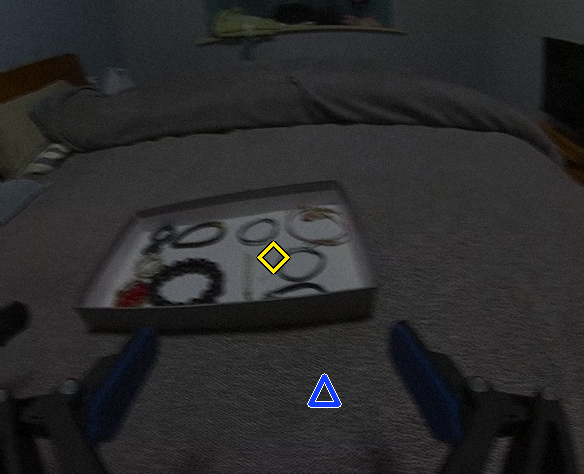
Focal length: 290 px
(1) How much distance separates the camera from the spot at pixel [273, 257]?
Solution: Approximately 30.9 cm.
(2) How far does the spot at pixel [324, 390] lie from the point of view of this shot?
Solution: About 18.1 cm.
